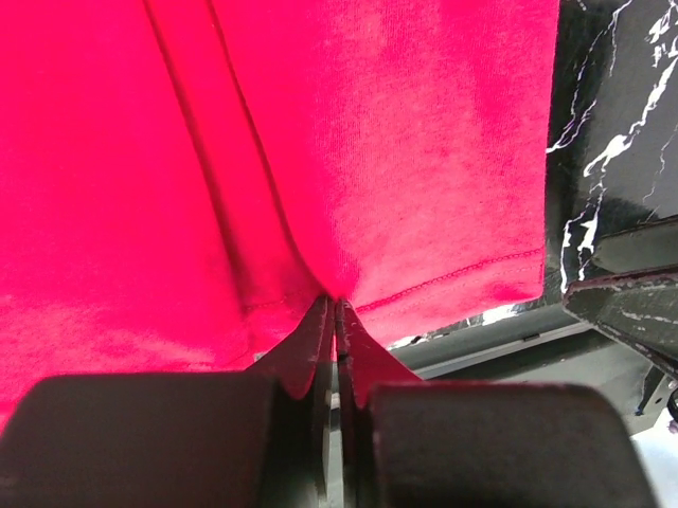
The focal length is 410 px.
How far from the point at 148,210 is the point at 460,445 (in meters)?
0.100

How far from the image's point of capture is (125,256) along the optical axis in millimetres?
113

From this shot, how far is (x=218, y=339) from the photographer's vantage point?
5.18 inches

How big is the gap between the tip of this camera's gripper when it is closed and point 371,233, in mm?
33

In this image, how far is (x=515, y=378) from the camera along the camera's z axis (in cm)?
22.2

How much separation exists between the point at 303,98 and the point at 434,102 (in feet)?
0.131

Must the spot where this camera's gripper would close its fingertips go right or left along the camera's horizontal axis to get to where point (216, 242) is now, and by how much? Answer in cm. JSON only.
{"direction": "left", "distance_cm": 3.4}

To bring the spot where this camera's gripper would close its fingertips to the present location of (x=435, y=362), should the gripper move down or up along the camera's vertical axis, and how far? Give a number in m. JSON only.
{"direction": "down", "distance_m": 0.033}

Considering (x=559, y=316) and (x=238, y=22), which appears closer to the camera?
(x=238, y=22)

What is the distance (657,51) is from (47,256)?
0.673 ft

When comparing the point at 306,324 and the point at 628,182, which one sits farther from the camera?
the point at 628,182

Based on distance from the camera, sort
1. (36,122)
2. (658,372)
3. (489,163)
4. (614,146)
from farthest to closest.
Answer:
(658,372) → (614,146) → (489,163) → (36,122)

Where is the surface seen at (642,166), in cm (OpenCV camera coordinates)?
(12.7, -3.8, 17.2)

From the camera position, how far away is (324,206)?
0.123 meters

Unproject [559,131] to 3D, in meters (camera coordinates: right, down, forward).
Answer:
(0.080, -0.046, 0.149)

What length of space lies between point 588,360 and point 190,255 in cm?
23.0

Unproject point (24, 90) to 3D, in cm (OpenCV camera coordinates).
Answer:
(-6.9, -3.7, 9.0)

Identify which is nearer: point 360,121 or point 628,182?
point 360,121

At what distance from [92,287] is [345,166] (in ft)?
0.259

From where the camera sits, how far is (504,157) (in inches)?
5.32

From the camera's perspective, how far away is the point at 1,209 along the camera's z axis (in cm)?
9.8

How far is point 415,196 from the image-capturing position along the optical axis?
13.4 cm

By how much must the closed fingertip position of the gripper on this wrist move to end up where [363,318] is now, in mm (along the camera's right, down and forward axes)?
(10, 2, 0)

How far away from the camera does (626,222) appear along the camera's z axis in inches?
7.38

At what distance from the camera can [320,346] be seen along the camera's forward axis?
99 mm

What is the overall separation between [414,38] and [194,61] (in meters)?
0.058

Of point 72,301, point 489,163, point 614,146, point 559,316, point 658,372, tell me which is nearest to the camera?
point 72,301
